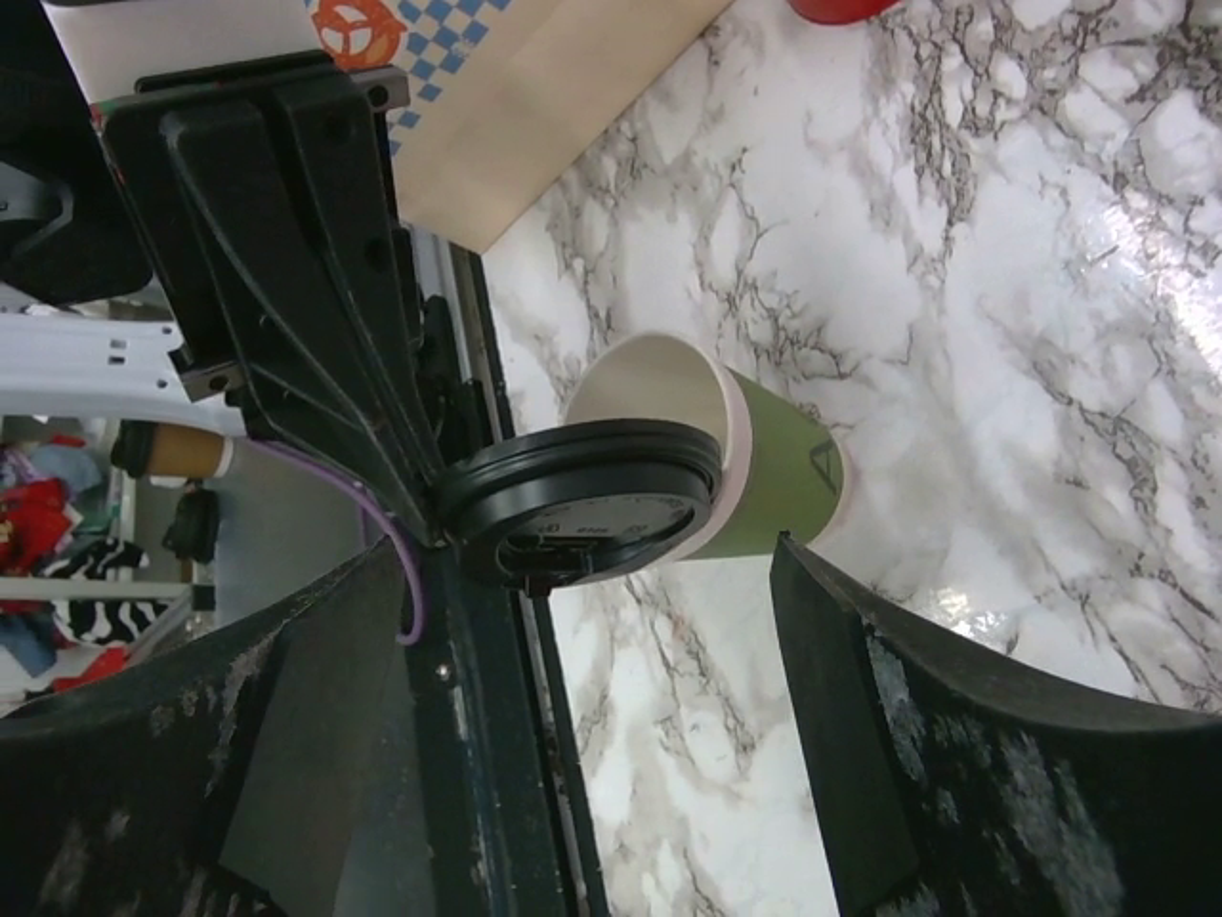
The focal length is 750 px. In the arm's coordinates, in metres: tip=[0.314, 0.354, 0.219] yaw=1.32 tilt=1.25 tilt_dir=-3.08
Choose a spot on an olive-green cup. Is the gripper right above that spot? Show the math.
Olive-green cup: pixel (764, 476)
Going straight down, the gripper lands at: (955, 606)
Offset right in the image: about -0.028 m
Offset up in the image: about 0.042 m
Image right, in the arm's axes = (cos(yaw), sin(yaw)) = (cos(1.32), sin(1.32)) = (0.248, 0.969)
Image up, in the arm's axes = (-sin(yaw), cos(yaw)) = (-0.969, 0.248)
Move = offset right * image right + offset up * image up = -0.028 * (0.248, 0.969) + 0.042 * (-0.969, 0.248) = (-0.048, -0.017) m
New position = tip + move = (0.314, 0.354) + (-0.048, -0.017) = (0.266, 0.337) m
Distance to move = sqrt((-0.048)^2 + (-0.017)^2) = 0.051 m
Lined up (within 0.02 m)? 0.051 >= 0.02, so no
